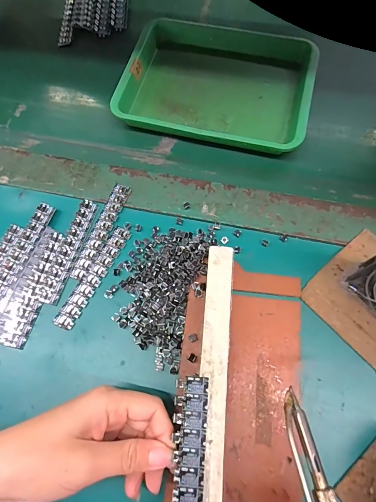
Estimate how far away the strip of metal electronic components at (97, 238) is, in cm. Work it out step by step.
Edges: (124, 186), (76, 279)
True size ≈ 10.6 cm
Size in pixels = √((124 - 76)² + (279 - 186)²) = 105 px
Focal length ≈ 300 px
Depth = focal length × true size / size in pixels = 300 × 10.6 / 105 = 30.3 cm
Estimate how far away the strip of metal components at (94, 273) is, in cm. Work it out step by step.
Edges: (126, 228), (60, 327)
True size ≈ 11.4 cm
Size in pixels = √((126 - 60)² + (327 - 228)²) = 119 px
Depth = focal length × true size / size in pixels = 300 × 11.4 / 119 = 28.7 cm
